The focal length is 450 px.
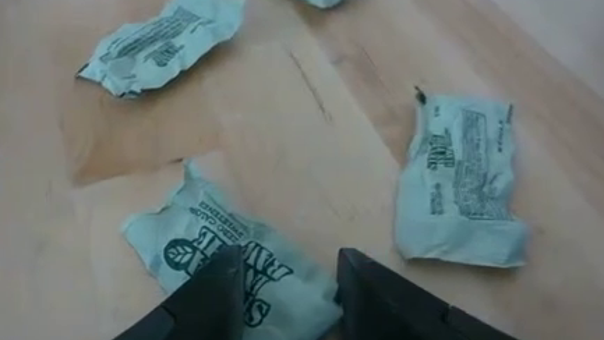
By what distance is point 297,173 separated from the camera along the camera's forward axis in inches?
5.07

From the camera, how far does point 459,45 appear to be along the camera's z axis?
0.546 ft

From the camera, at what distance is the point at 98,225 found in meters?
0.11

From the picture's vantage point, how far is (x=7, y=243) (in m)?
0.11

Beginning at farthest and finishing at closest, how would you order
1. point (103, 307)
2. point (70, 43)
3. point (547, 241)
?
1. point (70, 43)
2. point (547, 241)
3. point (103, 307)

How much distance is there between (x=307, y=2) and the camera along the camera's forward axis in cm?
16.7

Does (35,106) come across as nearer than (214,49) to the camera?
Yes

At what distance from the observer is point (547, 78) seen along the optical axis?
0.16 m

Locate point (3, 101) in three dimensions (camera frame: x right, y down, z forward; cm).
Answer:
(-9.4, -2.2, 13.3)

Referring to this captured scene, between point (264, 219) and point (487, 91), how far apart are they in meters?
0.09

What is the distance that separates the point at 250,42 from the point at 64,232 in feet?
0.29

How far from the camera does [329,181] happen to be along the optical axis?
0.421 ft

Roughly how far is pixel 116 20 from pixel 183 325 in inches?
5.14

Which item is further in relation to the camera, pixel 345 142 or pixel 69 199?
pixel 345 142

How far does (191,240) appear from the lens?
0.367 feet

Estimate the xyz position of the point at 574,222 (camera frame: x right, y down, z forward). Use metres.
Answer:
(0.072, 0.014, 0.129)

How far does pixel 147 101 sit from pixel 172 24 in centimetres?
3.3

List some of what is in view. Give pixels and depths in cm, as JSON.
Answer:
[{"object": "crumpled sachet", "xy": [276, 311], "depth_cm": 10.3}]
